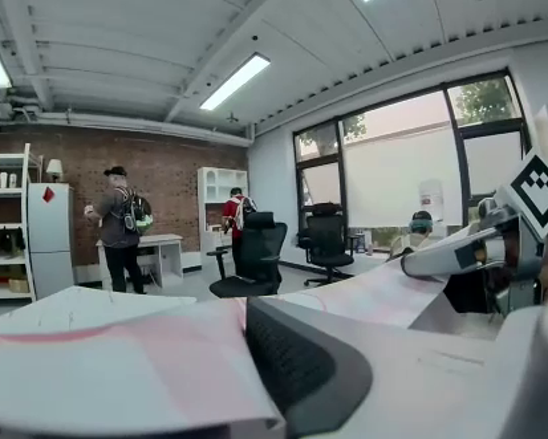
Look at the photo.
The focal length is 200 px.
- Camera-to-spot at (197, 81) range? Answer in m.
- 1.95 m
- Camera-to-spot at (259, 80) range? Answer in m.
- 2.41 m
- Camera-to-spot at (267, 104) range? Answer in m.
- 3.15 m
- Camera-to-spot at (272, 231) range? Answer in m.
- 2.01 m
